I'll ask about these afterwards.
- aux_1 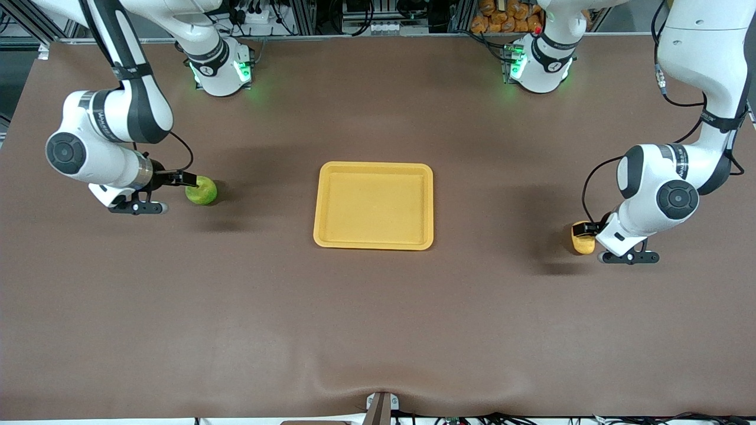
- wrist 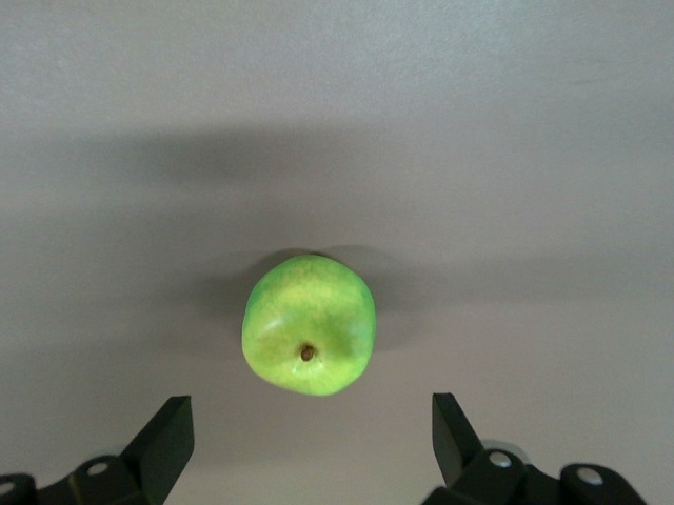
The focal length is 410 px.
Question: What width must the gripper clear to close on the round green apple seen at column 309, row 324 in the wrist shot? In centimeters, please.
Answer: 7.3 cm

